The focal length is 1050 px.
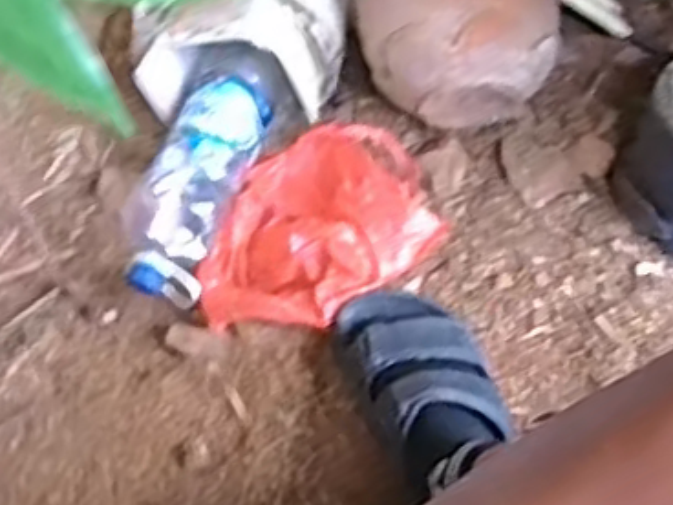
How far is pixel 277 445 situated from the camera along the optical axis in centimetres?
89.2

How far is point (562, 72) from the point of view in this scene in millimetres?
1100

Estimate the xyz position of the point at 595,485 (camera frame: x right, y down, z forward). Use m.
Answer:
(0.075, 0.067, 0.299)

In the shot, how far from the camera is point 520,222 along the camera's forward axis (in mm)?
984

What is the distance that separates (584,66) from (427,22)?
257 millimetres

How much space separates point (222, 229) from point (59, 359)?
19.1cm

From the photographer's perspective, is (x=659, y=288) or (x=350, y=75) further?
(x=350, y=75)

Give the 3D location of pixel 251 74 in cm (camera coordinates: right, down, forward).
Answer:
(-8.2, -17.4, 102.5)

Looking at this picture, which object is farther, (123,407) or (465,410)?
(123,407)

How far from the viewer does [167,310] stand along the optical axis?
998 mm

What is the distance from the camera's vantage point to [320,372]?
929 mm

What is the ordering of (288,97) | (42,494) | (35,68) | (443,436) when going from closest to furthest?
1. (35,68)
2. (443,436)
3. (42,494)
4. (288,97)

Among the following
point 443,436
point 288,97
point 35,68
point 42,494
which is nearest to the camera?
point 35,68

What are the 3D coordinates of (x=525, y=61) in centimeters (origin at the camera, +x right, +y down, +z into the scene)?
(17.7, -17.9, 97.0)

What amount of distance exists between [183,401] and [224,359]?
50 mm

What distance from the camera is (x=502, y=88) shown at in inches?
37.85

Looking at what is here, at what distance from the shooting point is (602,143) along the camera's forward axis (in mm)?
1017

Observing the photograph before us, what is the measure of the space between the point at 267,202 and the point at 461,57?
234 millimetres

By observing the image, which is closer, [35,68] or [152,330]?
[35,68]

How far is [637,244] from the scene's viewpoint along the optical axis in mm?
937

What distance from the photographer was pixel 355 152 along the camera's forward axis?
3.309ft

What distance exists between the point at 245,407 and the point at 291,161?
0.251 m

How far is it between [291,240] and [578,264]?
0.262 metres
